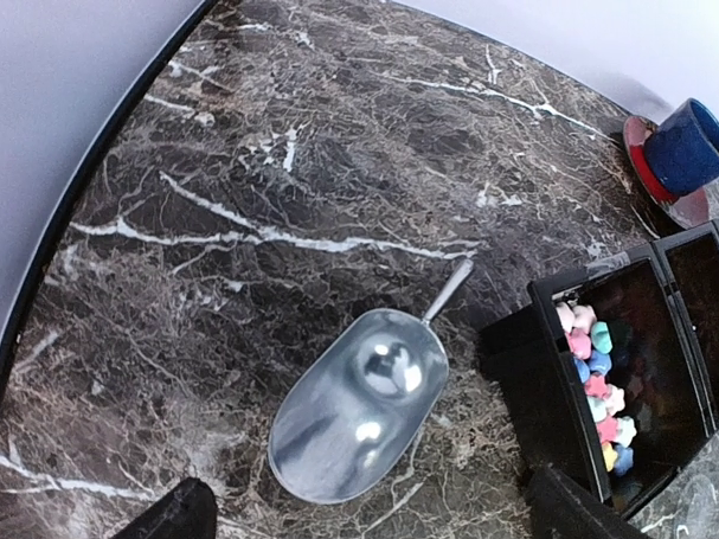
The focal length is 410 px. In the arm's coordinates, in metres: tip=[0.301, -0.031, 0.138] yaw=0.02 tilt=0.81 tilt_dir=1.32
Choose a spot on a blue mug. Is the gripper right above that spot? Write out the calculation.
Blue mug: pixel (688, 151)
Spot straight below the gripper: (329, 474)
Offset right in the picture ~ 0.361 m
Offset up in the picture ~ 0.254 m
Picture right, in the arm's axes = (cos(yaw), sin(yaw)) = (cos(0.02), sin(0.02)) = (1.000, 0.020)
Picture up, in the arm's axes = (-sin(yaw), cos(yaw)) = (-0.020, 1.000)
Move = offset right * picture right + offset up * picture up = 0.361 * (1.000, 0.020) + 0.254 * (-0.020, 1.000) = (0.356, 0.261) m
Target = tip + move = (0.301, -0.031) + (0.356, 0.261) = (0.657, 0.230) m
Distance to move = sqrt(0.356**2 + 0.261**2) = 0.441 m
Lined up (within 0.02 m)? 0.441 >= 0.02, so no
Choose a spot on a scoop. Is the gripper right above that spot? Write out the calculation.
Scoop: pixel (352, 415)
Spot straight below the gripper: (329, 474)
Offset right in the picture ~ 0.011 m
Offset up in the picture ~ 0.026 m
Picture right, in the arm's axes = (cos(yaw), sin(yaw)) = (cos(0.02), sin(0.02)) = (1.000, 0.020)
Picture up, in the arm's axes = (-sin(yaw), cos(yaw)) = (-0.020, 1.000)
Move = offset right * picture right + offset up * picture up = 0.011 * (1.000, 0.020) + 0.026 * (-0.020, 1.000) = (0.010, 0.026) m
Target = tip + move = (0.301, -0.031) + (0.010, 0.026) = (0.311, -0.005) m
Distance to move = sqrt(0.010**2 + 0.026**2) = 0.028 m
Lined up (within 0.02 m)? 0.028 >= 0.02, so no
